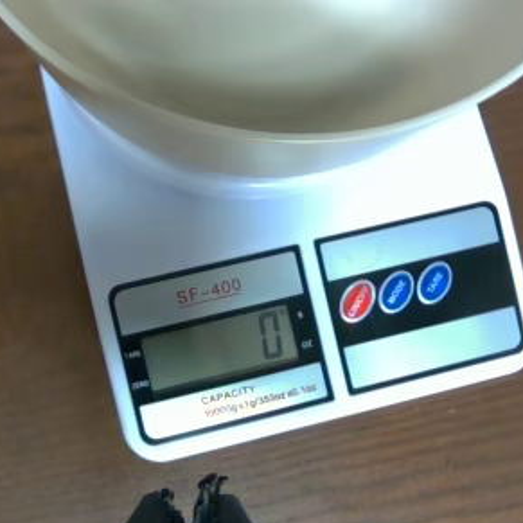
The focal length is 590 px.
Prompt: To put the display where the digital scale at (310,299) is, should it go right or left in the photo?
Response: right

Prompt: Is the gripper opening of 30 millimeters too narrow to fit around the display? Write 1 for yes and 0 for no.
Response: 0

